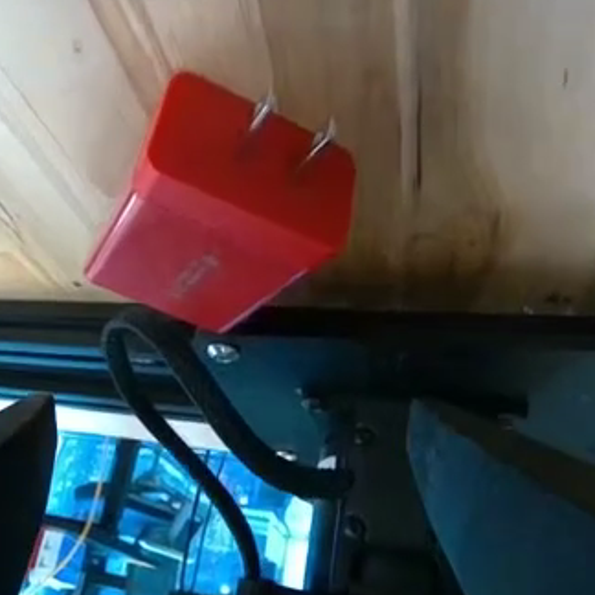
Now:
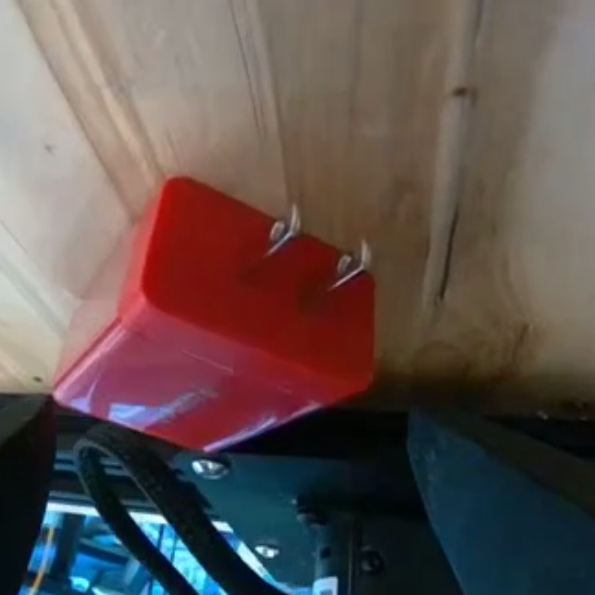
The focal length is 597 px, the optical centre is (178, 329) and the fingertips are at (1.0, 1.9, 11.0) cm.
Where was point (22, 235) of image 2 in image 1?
[61, 136]
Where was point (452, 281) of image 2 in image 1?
[426, 168]
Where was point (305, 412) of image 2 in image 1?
[298, 278]
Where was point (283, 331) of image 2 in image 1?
[268, 198]
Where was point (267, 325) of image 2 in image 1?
[254, 193]
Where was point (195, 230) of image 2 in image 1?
[196, 115]
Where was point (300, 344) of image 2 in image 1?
[282, 210]
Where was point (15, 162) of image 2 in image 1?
[51, 64]
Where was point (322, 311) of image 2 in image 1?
[304, 183]
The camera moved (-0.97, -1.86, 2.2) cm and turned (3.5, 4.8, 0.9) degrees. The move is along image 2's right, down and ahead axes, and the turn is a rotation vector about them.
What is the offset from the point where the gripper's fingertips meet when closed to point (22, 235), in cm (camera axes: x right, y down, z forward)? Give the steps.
Same point in image 1: (61, 136)
Lens distortion: small
Corrected for the turn = (61, 136) rotated by (-3.5, -4.8, -0.9) degrees = (8, 174)
Parallax in y = 174 − 235 = -61 px
Pixels from centre = 174 − 329 = -155 px
Depth = (focal length × move down − pixels from centre × move ahead) ÷ parallax = (597 × (-1.86) − (-155) × 2.2) ÷ (-61) = (-1110.42 − (-341)) ÷ (-61) = -769.42 ÷ (-61) = 12.6 cm
Right of the camera = (x − centre x) × depth ÷ focal length = (22 − 178) × 12.6 ÷ 597 = -3.3 cm
Down from the camera = (y − centre y) × depth ÷ focal length = (235 − 329) × 12.6 ÷ 597 = -2.0 cm
From the fingertips = (right, down, depth) − fingertips = (-3.3, -2.0, 12.6) − (1.0, 1.9, 11.0) = (-4.3, -3.9, 1.6) cm
Between the fingers? no
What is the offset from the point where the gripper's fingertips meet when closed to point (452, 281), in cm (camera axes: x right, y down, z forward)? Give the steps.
Same point in image 1: (426, 168)
Lens distortion: small
Corrected for the turn = (426, 168) rotated by (-3.5, -4.8, -0.9) degrees = (364, 207)
Parallax in x = 364 − 452 = -88 px
Pixels from centre = 364 − 178 = 186 px
Depth = (focal length × move right − pixels from centre × move ahead) ÷ parallax = (597 × (-0.97) − 186 × 2.2) ÷ (-88) = (-579.09 − 409.2) ÷ (-88) = -988.29 ÷ (-88) = 11.2 cm
Right of the camera = (x − centre x) × depth ÷ focal length = (452 − 178) × 11.2 ÷ 597 = 5.1 cm
Down from the camera = (y − centre y) × depth ÷ focal length = (281 − 329) × 11.2 ÷ 597 = -0.9 cm
From the fingertips = (right, down, depth) − fingertips = (5.1, -0.9, 11.2) − (1.0, 1.9, 11.0) = (4.1, -2.8, 0.2) cm
Between the fingers? no
